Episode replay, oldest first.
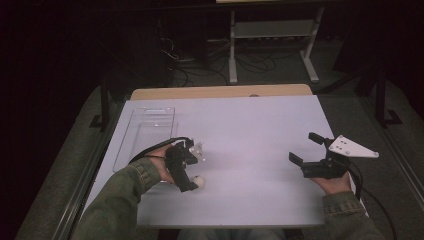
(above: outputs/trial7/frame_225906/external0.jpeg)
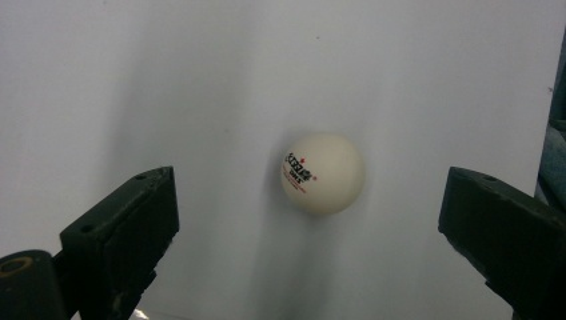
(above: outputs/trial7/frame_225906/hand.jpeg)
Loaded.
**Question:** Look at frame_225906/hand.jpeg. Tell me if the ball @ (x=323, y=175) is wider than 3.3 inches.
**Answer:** No.

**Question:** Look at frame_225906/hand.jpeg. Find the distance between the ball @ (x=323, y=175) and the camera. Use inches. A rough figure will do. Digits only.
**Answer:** 5

